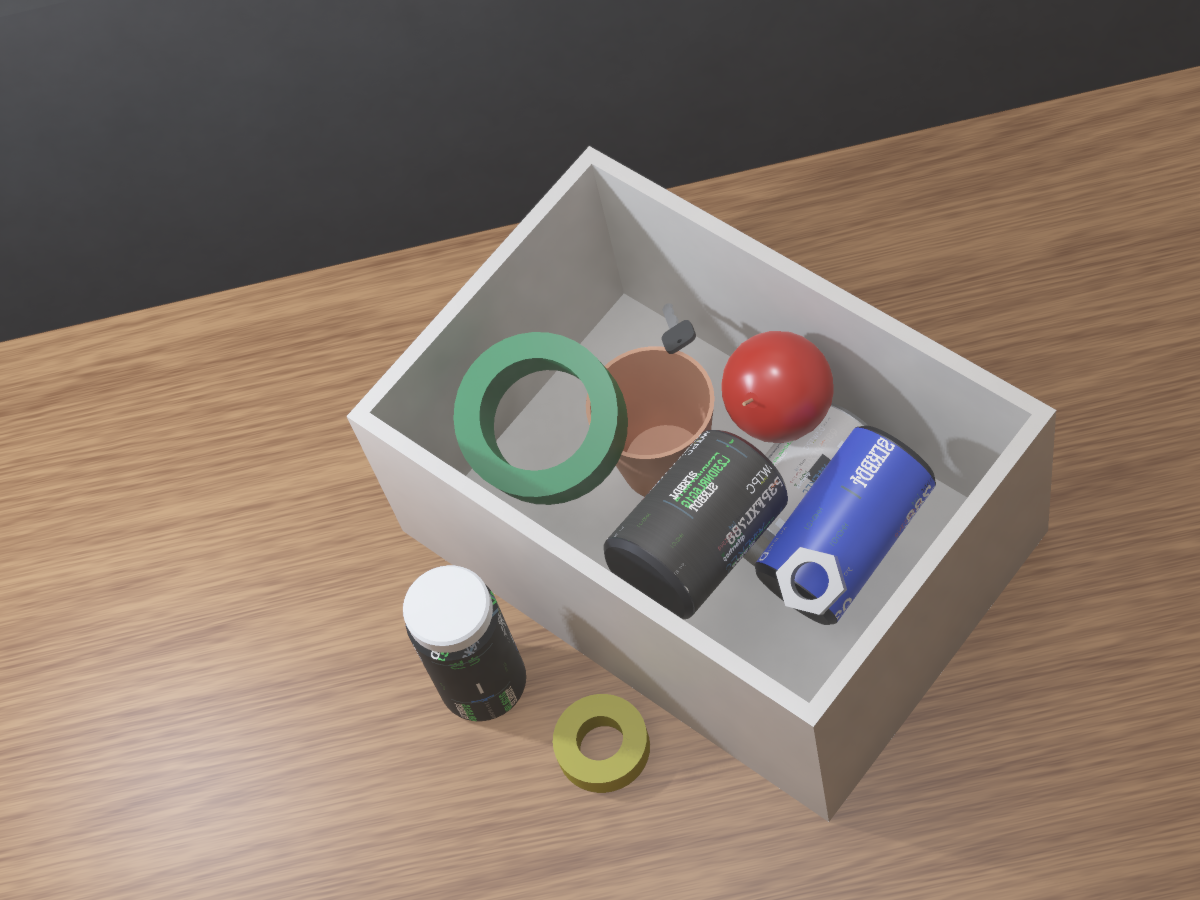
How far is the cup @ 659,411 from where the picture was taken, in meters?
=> ~1.62 m
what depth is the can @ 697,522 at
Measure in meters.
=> ~1.43 m
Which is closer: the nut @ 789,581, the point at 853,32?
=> the nut @ 789,581
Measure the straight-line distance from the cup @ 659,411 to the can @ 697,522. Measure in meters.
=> ~0.21 m
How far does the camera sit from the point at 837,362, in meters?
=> ~1.54 m
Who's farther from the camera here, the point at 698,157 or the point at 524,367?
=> the point at 698,157
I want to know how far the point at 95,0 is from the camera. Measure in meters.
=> ~1.74 m
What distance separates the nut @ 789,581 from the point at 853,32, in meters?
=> ~0.68 m
